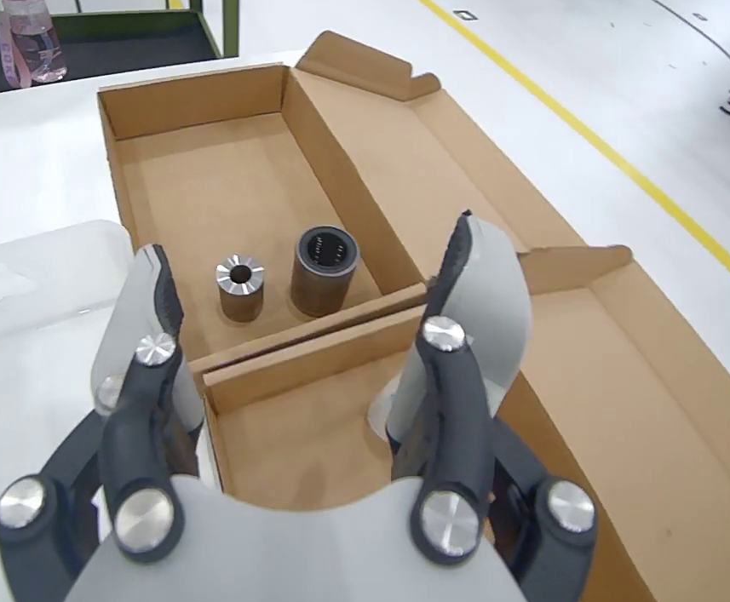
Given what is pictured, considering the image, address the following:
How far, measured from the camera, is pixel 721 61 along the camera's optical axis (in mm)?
2703

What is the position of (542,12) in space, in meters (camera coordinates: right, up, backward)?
(1.137, 1.820, -2.420)

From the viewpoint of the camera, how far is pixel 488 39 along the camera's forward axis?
2.021m

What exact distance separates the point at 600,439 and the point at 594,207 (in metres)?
1.409

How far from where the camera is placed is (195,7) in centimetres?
81.1

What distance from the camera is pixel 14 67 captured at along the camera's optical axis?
2.036 ft

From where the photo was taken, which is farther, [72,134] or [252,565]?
[72,134]

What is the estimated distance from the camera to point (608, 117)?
1885mm

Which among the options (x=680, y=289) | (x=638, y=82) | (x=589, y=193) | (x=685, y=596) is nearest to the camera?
(x=685, y=596)

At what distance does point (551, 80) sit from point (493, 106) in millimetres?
526

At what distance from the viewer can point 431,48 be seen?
1834mm

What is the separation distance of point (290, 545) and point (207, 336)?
12.10 inches

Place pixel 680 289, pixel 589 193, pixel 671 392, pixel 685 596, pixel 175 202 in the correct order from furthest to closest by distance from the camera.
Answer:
pixel 589 193, pixel 680 289, pixel 671 392, pixel 175 202, pixel 685 596

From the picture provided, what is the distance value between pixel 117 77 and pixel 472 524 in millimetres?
618

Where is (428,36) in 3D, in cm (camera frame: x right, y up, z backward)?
(32.4, 132.4, -190.6)

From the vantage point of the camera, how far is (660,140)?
188.5cm

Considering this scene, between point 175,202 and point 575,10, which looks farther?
point 575,10

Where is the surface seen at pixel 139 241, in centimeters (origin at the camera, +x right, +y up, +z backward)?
(-21.9, 5.5, -36.5)

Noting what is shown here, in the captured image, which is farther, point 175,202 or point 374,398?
point 175,202

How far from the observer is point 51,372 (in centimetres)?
30.3

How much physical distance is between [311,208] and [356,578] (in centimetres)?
39.8

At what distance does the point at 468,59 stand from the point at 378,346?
6.544 ft

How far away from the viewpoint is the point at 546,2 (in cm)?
252.9
